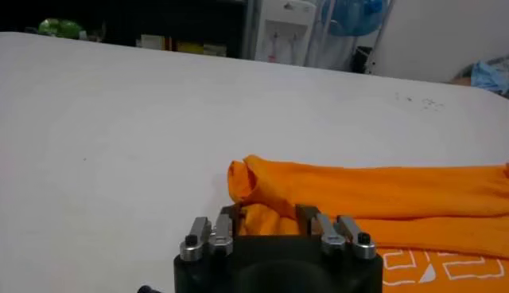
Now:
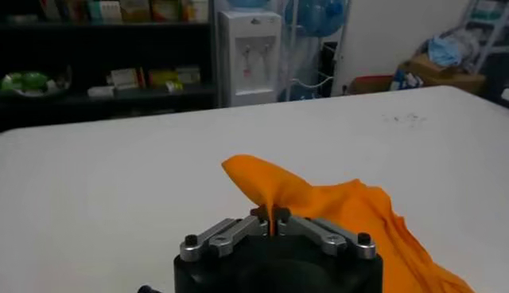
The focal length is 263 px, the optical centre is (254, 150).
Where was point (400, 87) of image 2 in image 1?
hidden
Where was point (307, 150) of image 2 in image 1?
[298, 101]
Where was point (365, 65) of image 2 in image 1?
hidden
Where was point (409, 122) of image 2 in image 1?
[423, 104]
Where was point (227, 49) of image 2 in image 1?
[256, 31]
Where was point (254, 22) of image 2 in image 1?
[288, 7]
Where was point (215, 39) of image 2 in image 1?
[247, 20]
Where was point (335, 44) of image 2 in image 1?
[369, 49]
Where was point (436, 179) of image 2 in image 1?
[437, 151]
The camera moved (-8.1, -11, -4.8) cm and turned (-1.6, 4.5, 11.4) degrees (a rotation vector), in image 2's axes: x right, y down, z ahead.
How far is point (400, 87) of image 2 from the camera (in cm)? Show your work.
Match in image 1: hidden, so can't triangulate
Depth by eye ~ 199.0 cm
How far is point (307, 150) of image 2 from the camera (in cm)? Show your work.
Match in image 1: (298, 101)
Lens distortion: small
With the camera's turn undone = (298, 101) rotated by (1.6, -4.5, -11.4) degrees = (266, 88)
Parallax in y = 88 - 150 = -62 px
Pixels from centre = 88 - 150 = -62 px
Depth = (focal length * move down - pixels from centre * move ahead) / parallax = (263 * (-11) - (-62) * (-4.8)) / (-62) = (-2893 - 297.6) / (-62) = -3190.6 / (-62) = 51.5 cm
